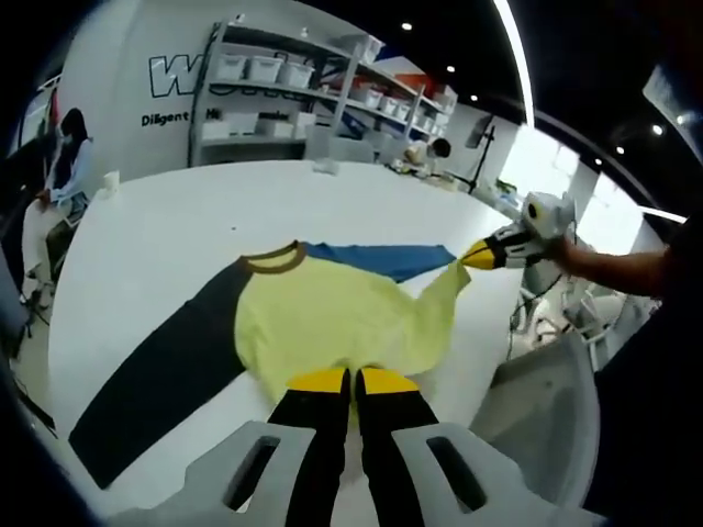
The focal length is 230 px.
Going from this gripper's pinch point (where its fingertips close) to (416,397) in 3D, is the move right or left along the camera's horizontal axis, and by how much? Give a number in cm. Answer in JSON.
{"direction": "right", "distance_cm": 2.6}

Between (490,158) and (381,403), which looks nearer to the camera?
(381,403)

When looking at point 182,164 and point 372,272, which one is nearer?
point 372,272

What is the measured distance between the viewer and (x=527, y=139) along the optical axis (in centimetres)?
392.1

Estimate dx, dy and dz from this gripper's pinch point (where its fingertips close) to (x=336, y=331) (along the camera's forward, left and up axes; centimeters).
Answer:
(21.0, 2.6, -5.0)

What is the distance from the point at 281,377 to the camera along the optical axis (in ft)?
0.811

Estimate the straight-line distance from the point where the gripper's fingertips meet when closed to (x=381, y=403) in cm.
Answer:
5.1

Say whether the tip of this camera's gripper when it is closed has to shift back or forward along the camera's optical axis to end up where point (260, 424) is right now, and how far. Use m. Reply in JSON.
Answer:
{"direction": "back", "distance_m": 0.068}

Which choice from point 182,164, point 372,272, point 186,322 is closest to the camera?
point 186,322

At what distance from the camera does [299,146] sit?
268.6cm

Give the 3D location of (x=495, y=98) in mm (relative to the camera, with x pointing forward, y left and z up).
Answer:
(3688, -3261, 3845)

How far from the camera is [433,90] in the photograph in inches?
153.87

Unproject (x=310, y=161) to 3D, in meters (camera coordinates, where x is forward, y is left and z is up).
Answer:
(1.181, 0.252, 0.554)

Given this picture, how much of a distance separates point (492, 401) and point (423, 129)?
14.283 feet

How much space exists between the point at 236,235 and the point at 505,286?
2.442ft

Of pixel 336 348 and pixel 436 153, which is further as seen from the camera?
pixel 436 153

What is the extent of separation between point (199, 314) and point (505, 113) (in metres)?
6.634

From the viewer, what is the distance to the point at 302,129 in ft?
7.084

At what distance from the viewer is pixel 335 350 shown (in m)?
0.305

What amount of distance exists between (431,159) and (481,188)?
47.83 inches

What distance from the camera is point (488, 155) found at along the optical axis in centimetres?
468.3

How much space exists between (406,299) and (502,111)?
6.370 metres

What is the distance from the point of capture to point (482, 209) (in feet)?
4.844

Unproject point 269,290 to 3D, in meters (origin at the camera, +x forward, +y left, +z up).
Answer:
(0.359, 0.140, -0.044)

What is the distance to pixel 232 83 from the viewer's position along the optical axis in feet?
4.221

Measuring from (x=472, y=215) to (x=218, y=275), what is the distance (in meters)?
1.250

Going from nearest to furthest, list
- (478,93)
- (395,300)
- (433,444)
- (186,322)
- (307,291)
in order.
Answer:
(433,444) < (186,322) < (307,291) < (395,300) < (478,93)
